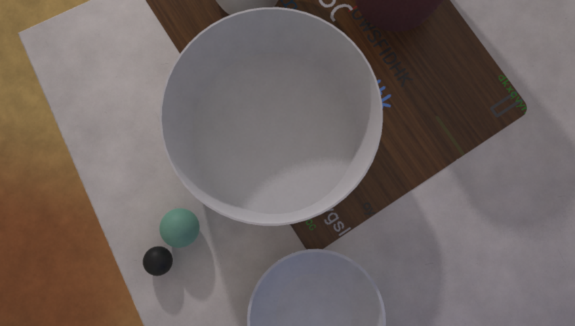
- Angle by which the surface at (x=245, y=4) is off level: 87 degrees
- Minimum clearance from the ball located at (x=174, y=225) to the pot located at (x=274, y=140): 26 millimeters
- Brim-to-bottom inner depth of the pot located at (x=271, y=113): 90 millimeters
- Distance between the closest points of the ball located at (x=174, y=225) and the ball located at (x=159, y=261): 6 millimeters
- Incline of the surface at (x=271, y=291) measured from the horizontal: 39 degrees
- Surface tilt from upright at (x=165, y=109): 2 degrees
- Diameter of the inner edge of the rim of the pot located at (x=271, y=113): 211 millimeters
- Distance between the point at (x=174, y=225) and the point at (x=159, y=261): 43 millimeters
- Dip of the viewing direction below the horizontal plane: 83 degrees
